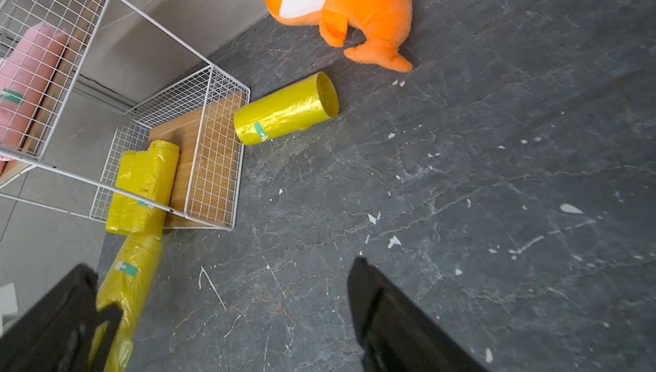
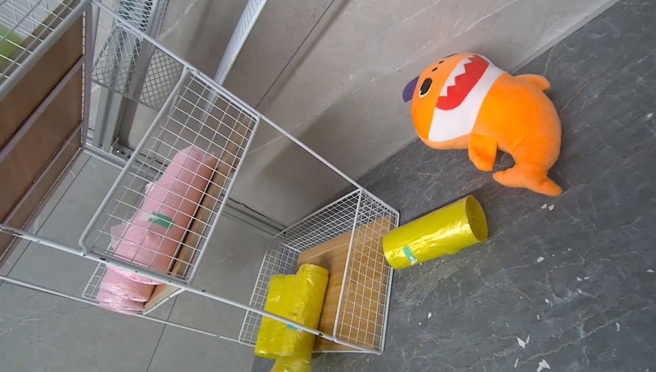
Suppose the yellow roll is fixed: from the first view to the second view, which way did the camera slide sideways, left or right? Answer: left
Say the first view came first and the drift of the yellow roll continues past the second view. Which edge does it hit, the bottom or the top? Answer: the bottom
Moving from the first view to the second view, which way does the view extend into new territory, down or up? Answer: up
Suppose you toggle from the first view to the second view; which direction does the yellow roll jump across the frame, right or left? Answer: right
